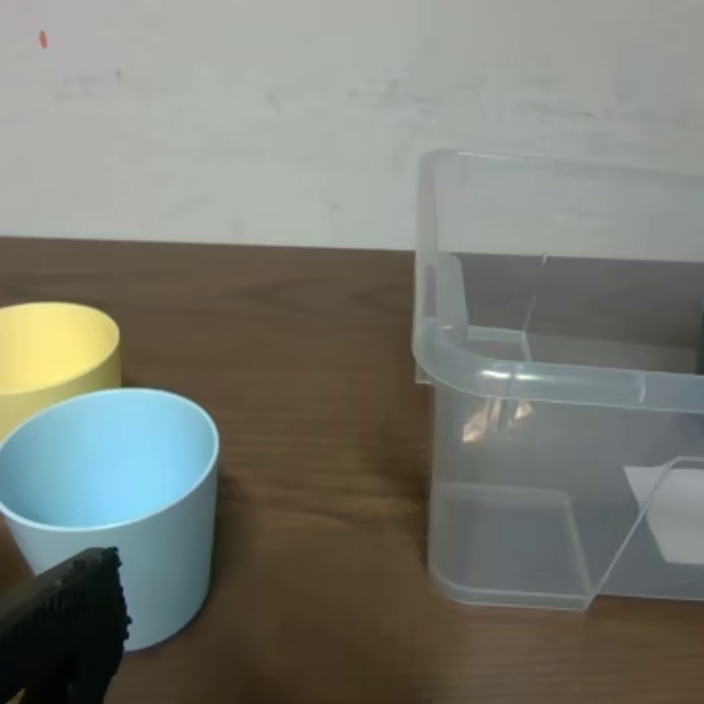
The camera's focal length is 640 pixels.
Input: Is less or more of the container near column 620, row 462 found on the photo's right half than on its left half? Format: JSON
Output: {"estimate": "more"}
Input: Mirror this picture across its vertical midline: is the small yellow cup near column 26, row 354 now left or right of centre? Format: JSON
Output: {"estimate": "right"}
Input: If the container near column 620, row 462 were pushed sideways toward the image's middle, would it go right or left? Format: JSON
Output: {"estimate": "left"}
